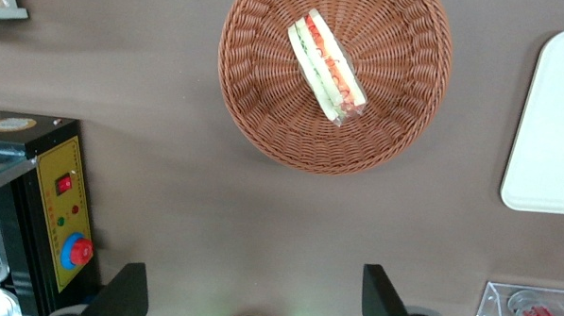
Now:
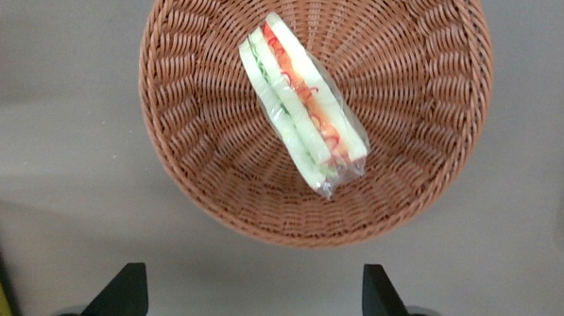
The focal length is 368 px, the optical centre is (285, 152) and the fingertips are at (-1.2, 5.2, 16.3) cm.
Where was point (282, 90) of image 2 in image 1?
[315, 59]
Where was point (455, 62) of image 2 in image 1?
[429, 56]
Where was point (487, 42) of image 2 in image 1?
[449, 45]
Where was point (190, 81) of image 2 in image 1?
[249, 48]
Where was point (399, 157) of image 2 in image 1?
[386, 118]
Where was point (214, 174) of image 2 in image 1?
[257, 115]
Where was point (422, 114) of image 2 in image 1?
[405, 90]
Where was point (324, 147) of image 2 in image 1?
[340, 95]
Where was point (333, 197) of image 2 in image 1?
[337, 141]
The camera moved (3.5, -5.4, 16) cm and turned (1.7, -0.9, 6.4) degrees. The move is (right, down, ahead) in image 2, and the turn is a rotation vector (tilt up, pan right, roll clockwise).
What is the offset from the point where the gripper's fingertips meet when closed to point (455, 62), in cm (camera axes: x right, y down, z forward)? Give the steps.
Match in image 1: (429, 56)
Lens distortion: small
Corrected for the turn = (429, 56) rotated by (-1.7, 0.9, -6.4) degrees = (424, 51)
Disparity in x = 424 - 455 = -31 px
Pixels from centre = 424 - 285 = 139 px
Depth = (focal length × move right - pixels from centre × move ahead) / disparity = (368 × 3.5 - 139 × 16) / (-31) = (1288 - 2224) / (-31) = -936 / (-31) = 30.2 cm
Right of the camera ≈ 14.1 cm
Down from the camera ≈ -7.4 cm
From the fingertips = (right, down, depth) - fingertips = (14.1, -7.4, 30.2) - (-1.2, 5.2, 16.3) = (15.3, -12.6, 13.9) cm
Between the fingers? no
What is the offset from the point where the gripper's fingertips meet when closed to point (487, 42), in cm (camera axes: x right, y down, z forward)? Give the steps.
Match in image 1: (449, 45)
Lens distortion: small
Corrected for the turn = (449, 45) rotated by (-1.7, 0.9, -6.4) degrees = (442, 38)
Disparity in x = 442 - 487 = -45 px
Pixels from centre = 442 - 285 = 157 px
Depth = (focal length × move right - pixels from centre × move ahead) / disparity = (368 × 3.5 - 157 × 16) / (-45) = (1288 - 2512) / (-45) = -1224 / (-45) = 27.2 cm
Right of the camera = (x - centre x) × depth / focal length = (487 - 285) × 27.2 / 368 = 14.9 cm
Down from the camera = (y - centre y) × depth / focal length = (42 - 152) × 27.2 / 368 = -8.1 cm
From the fingertips = (right, down, depth) - fingertips = (14.9, -8.1, 27.2) - (-1.2, 5.2, 16.3) = (16.1, -13.3, 10.9) cm
Between the fingers? no
